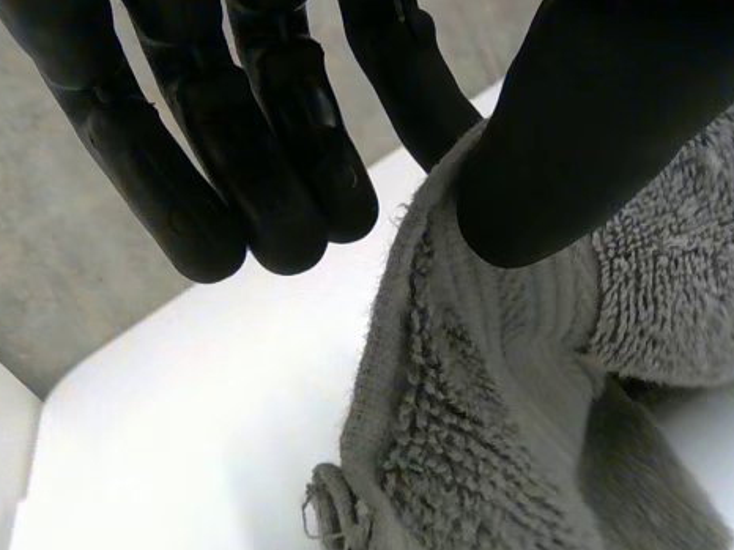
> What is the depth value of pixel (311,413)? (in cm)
36
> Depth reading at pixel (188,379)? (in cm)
47
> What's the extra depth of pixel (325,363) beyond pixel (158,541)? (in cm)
6
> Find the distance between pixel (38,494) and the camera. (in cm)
44
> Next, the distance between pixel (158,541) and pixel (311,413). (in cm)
11
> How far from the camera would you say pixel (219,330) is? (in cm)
51
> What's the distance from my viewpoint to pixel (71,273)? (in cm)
57
